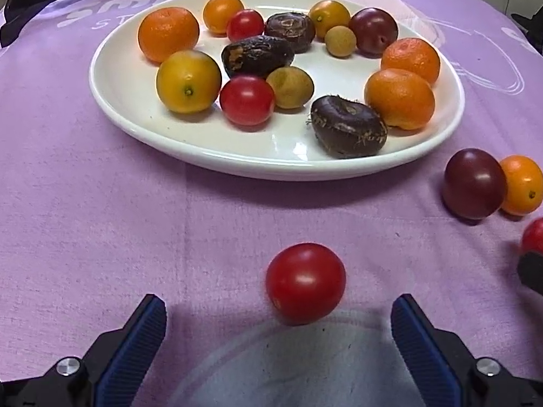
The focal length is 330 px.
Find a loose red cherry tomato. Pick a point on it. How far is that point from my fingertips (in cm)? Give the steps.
Where the fingertips would meet: at (277, 299), depth ≈ 13.1 cm
Loose red cherry tomato: at (306, 281), depth ≈ 11.7 cm
Ahead = object depth - fingertip depth = 11.7 - 13.1 = -1.4 cm
Right of the fingertips ≈ 1.0 cm
Down from the fingertips ≈ -1.0 cm
Distance = √(ahead² + right² + down²) = √((-1.4)² + 1.0² + (-1.0)²) = 2.0 cm
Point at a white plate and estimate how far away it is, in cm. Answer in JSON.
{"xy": [282, 167], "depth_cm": 13.0}
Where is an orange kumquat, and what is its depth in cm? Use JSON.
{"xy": [523, 185], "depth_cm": 15.4}
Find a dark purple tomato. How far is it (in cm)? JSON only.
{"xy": [472, 182], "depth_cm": 14.7}
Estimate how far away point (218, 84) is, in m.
0.172
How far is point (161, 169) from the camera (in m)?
0.169
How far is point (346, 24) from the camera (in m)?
0.244
